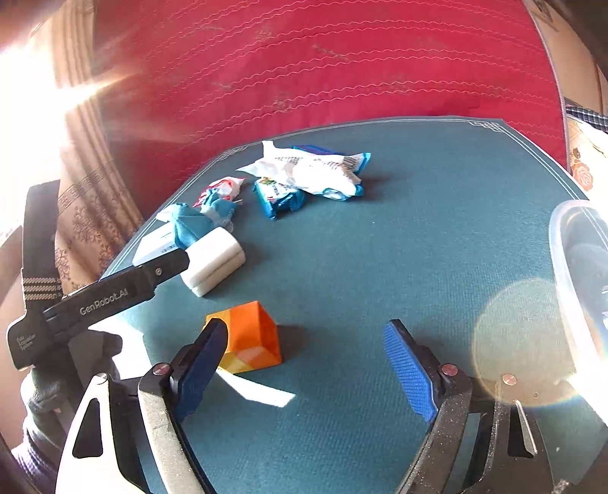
The camera sees pixel column 108, row 233 at a depth of 0.622 metres.
Between pixel column 249, row 229 and pixel column 372, row 119, the one more in the foreground is pixel column 249, row 229.
Relative to the camera, pixel column 392, row 415 sits at a depth of 0.102 metres.
In the real scene, pixel column 249, row 229 and pixel column 392, row 415 are separated by 0.235 metres, point to point.
From the viewpoint of this photo, pixel column 420, row 198 is 0.230 metres away.
